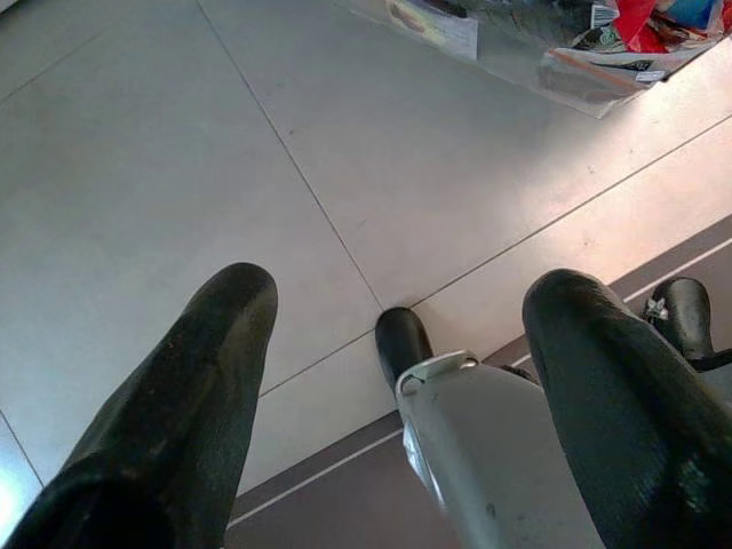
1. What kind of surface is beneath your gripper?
A pale tiled floor
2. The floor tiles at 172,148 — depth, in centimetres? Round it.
~64 centimetres.
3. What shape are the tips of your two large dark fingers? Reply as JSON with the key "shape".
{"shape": "rounded"}
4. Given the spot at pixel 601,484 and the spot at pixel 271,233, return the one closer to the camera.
The spot at pixel 601,484.
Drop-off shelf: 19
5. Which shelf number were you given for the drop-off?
19
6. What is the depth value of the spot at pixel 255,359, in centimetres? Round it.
~9 centimetres.
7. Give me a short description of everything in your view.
My two dark fingers reach in from the bottom, with a grey piece with a black tip between them, over a pale tiled floor. A clear plastic bag or container holding colourful packaging is at the top right, and a darker brown area with a thin pale line runs along the lower right.
